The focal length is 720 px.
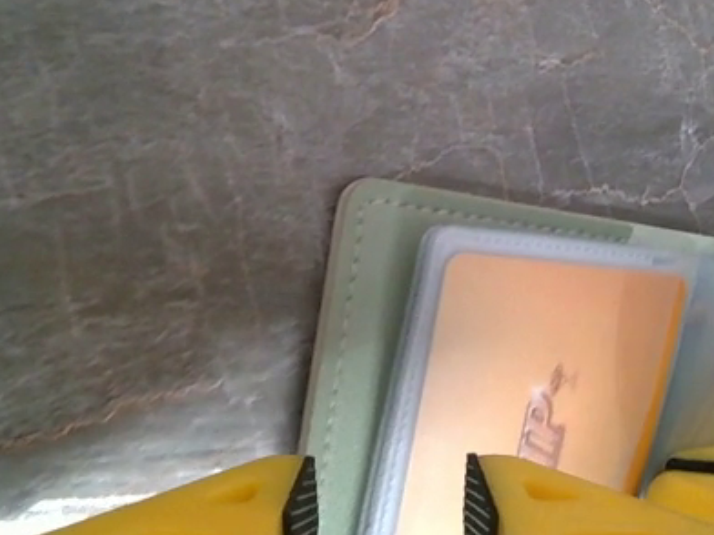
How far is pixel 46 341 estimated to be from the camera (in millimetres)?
100

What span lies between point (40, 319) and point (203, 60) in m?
0.042

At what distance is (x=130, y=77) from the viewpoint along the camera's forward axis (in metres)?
0.096

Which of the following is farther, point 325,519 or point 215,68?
point 325,519

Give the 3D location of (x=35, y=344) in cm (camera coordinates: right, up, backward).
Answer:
(-4.4, -1.1, -10.0)

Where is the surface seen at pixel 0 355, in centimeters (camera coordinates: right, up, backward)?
(-4.8, -1.2, -9.9)

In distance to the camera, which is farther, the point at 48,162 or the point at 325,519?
the point at 325,519

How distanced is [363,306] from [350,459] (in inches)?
1.05

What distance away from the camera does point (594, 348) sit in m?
0.131

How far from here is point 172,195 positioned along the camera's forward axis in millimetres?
102

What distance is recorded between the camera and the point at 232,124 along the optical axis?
0.103m

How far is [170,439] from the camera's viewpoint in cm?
11.1

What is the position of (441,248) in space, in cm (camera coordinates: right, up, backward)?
(1.4, 0.3, -11.8)

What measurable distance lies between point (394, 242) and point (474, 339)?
2.2cm

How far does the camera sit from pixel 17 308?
98mm

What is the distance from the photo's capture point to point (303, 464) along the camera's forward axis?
88 mm

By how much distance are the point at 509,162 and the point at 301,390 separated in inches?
2.04

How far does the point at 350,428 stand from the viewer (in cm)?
12.2

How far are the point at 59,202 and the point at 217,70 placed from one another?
2.8cm

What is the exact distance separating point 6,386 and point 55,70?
43 mm

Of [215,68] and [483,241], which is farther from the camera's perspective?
[483,241]
